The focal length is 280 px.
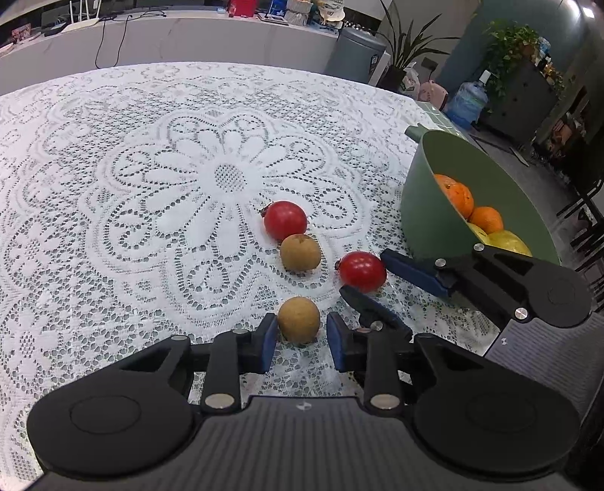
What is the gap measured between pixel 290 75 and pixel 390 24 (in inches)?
65.66

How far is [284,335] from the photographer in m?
0.164

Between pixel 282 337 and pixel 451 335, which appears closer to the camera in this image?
pixel 282 337

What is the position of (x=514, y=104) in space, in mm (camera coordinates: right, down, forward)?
(2106, -1482, 1924)

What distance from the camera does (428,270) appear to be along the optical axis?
161mm

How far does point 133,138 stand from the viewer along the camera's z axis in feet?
0.746

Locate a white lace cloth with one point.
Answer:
(189, 181)

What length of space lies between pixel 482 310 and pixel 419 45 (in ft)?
6.727

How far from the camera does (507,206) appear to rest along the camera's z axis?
0.905 feet

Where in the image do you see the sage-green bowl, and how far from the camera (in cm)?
(426, 212), 19.4 cm

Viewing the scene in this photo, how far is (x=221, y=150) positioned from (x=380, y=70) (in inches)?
68.36

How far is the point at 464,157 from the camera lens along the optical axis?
274mm

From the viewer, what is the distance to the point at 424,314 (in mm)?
215

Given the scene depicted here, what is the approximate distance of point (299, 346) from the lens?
17.2 cm

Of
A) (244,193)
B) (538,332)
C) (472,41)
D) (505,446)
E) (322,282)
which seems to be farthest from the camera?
(472,41)

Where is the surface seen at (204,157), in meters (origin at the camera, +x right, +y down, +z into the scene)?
(-0.091, -0.087, 0.237)

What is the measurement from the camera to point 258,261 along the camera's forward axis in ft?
0.647

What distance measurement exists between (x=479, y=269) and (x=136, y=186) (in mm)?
257

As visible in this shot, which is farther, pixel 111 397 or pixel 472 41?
pixel 472 41
